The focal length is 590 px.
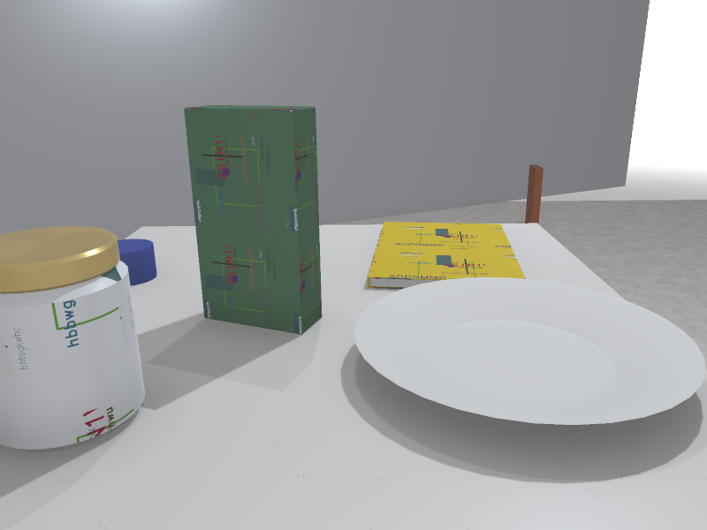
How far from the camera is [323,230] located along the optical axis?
746mm

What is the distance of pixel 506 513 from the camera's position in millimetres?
268

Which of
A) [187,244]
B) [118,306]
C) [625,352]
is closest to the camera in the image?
[118,306]

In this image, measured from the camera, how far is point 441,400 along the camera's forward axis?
31.8cm

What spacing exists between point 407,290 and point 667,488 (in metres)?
0.238

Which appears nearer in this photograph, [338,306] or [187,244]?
[338,306]

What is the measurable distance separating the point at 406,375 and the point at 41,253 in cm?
21.1

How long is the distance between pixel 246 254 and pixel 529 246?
353 mm

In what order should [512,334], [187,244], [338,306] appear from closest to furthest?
1. [512,334]
2. [338,306]
3. [187,244]

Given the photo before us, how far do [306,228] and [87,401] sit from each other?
191 millimetres

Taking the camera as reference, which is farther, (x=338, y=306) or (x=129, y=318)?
(x=338, y=306)

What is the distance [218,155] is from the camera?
433mm

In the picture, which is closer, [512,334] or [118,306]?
[118,306]

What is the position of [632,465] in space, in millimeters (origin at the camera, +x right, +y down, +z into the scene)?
(140, 101, 299)

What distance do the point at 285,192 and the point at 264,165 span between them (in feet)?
0.078

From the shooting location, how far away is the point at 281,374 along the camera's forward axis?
394mm

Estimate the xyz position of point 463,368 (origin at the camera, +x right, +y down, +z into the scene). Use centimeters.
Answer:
(7.2, 6.8, 39.0)

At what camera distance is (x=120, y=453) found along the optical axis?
1.030ft

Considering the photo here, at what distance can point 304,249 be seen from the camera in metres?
0.439

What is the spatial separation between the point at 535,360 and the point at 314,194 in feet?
0.646

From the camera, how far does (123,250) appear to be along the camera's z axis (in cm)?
55.8

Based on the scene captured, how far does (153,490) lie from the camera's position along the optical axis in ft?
0.938

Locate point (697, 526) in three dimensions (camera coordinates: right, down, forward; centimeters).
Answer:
(15.0, 11.4, 26.0)
